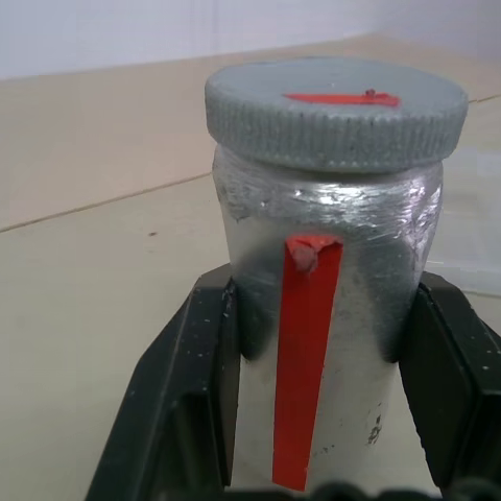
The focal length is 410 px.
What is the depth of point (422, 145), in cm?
6.2
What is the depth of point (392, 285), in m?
0.073
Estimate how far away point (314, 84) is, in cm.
7.2
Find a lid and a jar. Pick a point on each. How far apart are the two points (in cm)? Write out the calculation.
Lid: pixel (337, 124), depth ~ 5.9 cm
Jar: pixel (333, 146), depth ~ 6.0 cm
Offset in the image plane ~ 0.3 cm
Depth offset = 6.0 - 5.9 = 0.1 cm
Straight-line distance = sqrt(offset in the image plane**2 + depth offset**2) = sqrt(0.3**2 + 0.1**2) = 0.3 cm
